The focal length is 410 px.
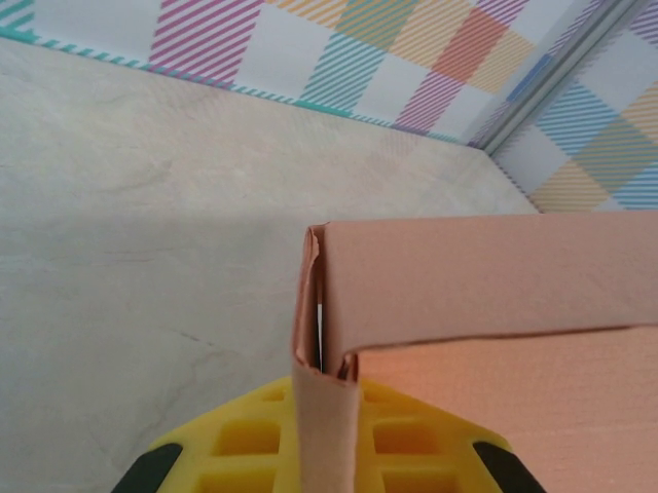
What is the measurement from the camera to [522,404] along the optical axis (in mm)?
99

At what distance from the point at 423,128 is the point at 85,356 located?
1.908 ft

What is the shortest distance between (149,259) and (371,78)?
394mm

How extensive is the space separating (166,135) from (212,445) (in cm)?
28.6

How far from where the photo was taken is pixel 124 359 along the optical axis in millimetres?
183

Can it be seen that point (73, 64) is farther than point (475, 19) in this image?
No

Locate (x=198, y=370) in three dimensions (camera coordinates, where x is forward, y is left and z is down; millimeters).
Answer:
(197, 61, 60)

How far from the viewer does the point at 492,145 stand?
2.410ft

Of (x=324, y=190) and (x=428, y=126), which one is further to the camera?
(x=428, y=126)

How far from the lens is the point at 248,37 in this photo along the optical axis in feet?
1.299

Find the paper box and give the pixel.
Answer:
(327, 412)

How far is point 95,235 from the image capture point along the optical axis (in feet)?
0.713

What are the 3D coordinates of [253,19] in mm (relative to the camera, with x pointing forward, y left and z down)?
(384, 67, -220)

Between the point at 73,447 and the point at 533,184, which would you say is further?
the point at 533,184

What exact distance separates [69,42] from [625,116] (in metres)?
0.723

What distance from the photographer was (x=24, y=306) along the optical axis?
0.579ft

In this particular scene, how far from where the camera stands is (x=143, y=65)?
37.2 cm

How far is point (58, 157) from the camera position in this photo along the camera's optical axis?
239mm
